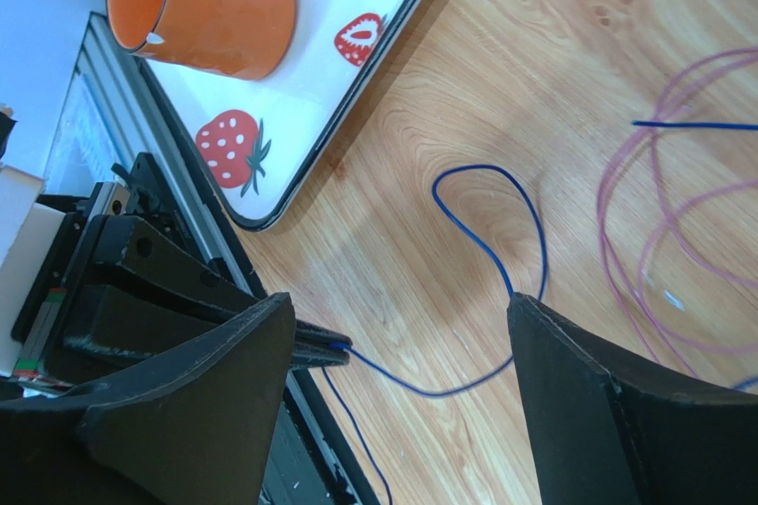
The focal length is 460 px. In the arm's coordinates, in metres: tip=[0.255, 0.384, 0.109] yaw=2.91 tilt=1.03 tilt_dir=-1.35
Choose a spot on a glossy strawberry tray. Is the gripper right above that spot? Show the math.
Glossy strawberry tray: pixel (261, 124)
Where the gripper would land: (512, 286)
Gap right in the image ≈ -0.190 m
Gap up in the image ≈ 0.111 m
Image right, in the arm's axes = (cos(yaw), sin(yaw)) = (cos(2.91), sin(2.91)) = (-0.973, 0.230)
Image up, in the arm's axes = (-sin(yaw), cos(yaw)) = (-0.230, -0.973)
Move = gap right × image right + gap up × image up = -0.190 × (-0.973, 0.230) + 0.111 × (-0.230, -0.973) = (0.159, -0.152) m
New position = tip + move = (0.255, 0.384) + (0.159, -0.152) = (0.414, 0.232) m
Distance to move = √(0.159² + (-0.152)²) = 0.220 m
Lined up (within 0.02 m)? 0.220 ≥ 0.02, so no
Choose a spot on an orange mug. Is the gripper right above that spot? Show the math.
Orange mug: pixel (223, 37)
Where the gripper would land: (512, 286)
Gap right in the image ≈ -0.159 m
Gap up in the image ≈ 0.148 m
Image right, in the arm's axes = (cos(yaw), sin(yaw)) = (cos(2.91), sin(2.91)) = (-0.973, 0.230)
Image up, in the arm's axes = (-sin(yaw), cos(yaw)) = (-0.230, -0.973)
Move = gap right × image right + gap up × image up = -0.159 × (-0.973, 0.230) + 0.148 × (-0.230, -0.973) = (0.121, -0.181) m
New position = tip + move = (0.255, 0.384) + (0.121, -0.181) = (0.376, 0.203) m
Distance to move = √(0.121² + (-0.181)²) = 0.218 m
Lined up (within 0.02 m)? 0.218 ≥ 0.02, so no
